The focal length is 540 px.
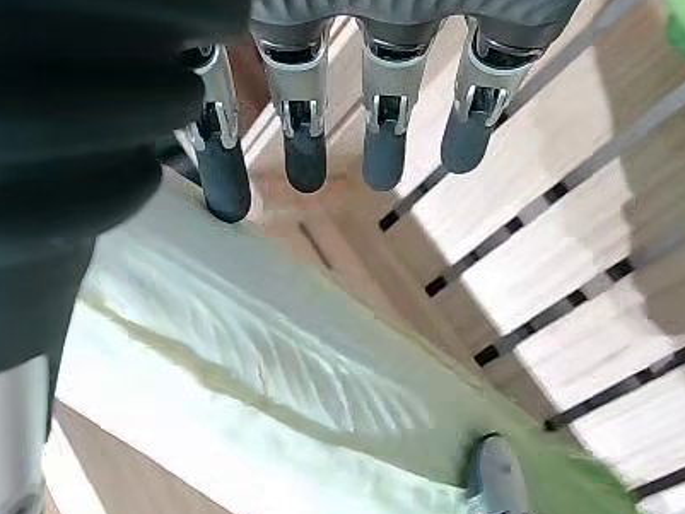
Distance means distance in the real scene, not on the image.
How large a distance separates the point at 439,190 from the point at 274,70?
1.264 ft

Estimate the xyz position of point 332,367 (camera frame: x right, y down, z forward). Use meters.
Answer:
(-0.003, 0.033, 0.161)

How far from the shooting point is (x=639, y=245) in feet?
1.41

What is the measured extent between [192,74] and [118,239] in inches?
3.67

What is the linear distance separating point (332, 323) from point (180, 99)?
0.359ft

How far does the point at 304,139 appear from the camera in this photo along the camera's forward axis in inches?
6.27

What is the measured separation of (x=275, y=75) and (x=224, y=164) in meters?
0.03

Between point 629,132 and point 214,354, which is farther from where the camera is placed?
point 629,132

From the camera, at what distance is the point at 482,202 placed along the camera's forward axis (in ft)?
1.62

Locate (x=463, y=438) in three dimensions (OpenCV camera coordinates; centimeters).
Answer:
(3.8, 5.8, 16.8)

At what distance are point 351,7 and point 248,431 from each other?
4.51 inches

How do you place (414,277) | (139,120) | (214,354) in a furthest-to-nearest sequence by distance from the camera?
(414,277) → (214,354) → (139,120)

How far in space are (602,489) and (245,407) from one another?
0.14m

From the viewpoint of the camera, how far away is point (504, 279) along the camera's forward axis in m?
0.49

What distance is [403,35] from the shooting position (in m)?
0.14

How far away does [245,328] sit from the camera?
0.16m

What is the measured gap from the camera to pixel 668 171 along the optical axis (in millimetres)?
416

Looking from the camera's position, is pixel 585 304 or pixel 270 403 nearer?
pixel 270 403

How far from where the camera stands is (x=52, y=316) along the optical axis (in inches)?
2.75

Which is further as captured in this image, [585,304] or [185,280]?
[585,304]

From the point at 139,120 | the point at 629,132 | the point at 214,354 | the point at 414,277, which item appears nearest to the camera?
the point at 139,120

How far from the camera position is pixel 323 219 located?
1.568ft

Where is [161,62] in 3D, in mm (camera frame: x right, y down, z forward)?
(-20, -21, 63)
